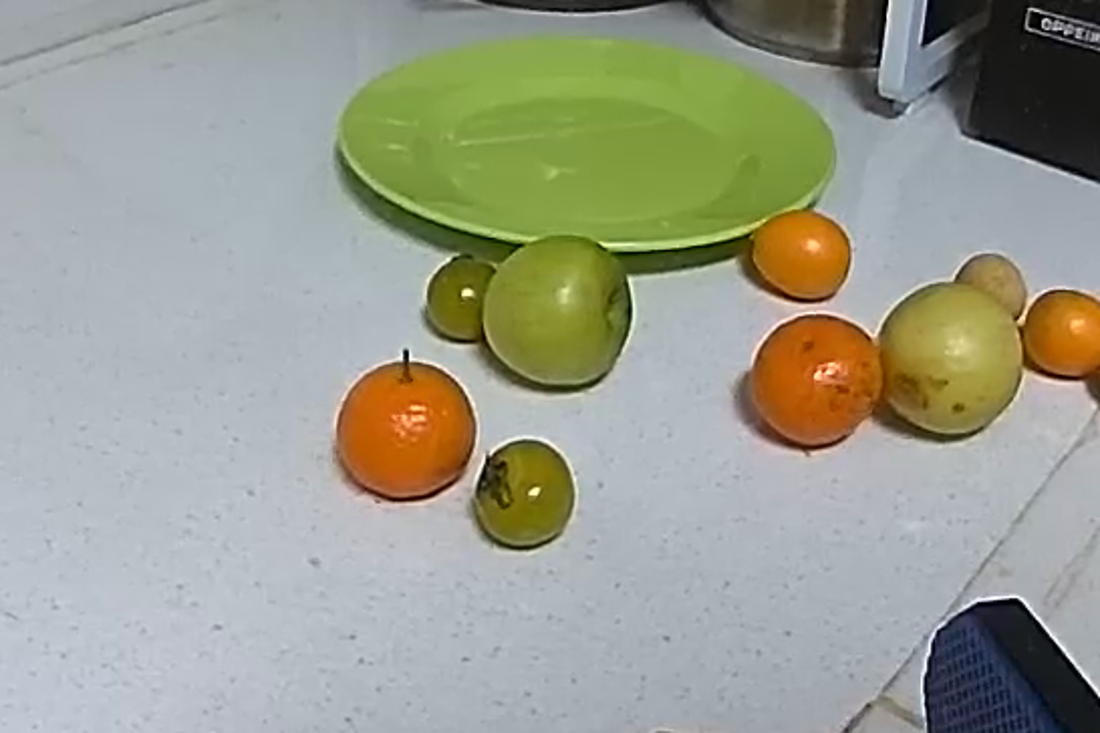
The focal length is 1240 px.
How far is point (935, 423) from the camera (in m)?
0.372
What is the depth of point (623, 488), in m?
0.370
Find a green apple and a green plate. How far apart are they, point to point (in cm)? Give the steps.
Green apple: at (557, 301), depth: about 39.5 cm
Green plate: at (635, 148), depth: about 56.8 cm
Gap across the image: about 8.6 cm
Depth gap = 56.8 - 39.5 = 17.3 cm
Straight-line distance = sqrt(gap across the image^2 + depth gap^2) = sqrt(8.6^2 + 17.3^2) = 19.3 cm
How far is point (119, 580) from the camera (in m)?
0.338
